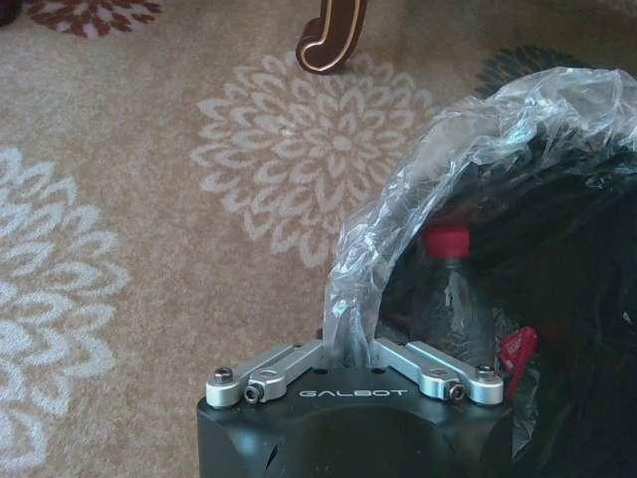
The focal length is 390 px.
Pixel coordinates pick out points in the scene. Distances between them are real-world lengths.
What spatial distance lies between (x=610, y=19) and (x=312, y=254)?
1.00 m

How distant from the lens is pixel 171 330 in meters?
0.46

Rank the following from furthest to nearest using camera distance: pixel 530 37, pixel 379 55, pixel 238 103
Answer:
1. pixel 530 37
2. pixel 379 55
3. pixel 238 103

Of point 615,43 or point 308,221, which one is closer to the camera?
point 308,221

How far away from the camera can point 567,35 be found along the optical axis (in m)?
0.88

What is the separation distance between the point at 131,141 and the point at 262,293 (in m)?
0.29

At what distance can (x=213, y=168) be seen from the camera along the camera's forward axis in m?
0.56

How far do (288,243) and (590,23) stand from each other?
3.099ft

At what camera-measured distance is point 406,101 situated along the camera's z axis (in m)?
0.69

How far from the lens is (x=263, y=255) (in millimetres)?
518

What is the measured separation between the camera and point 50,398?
1.329ft

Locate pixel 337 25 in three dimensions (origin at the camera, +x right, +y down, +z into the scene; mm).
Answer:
(27, -338, 603)

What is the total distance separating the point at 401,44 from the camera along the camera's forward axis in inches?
30.00

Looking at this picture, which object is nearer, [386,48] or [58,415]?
[58,415]

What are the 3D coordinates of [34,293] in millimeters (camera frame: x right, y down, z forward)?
(-328, 57, 446)

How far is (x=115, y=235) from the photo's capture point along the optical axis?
0.49 m

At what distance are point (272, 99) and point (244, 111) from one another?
2.13 inches
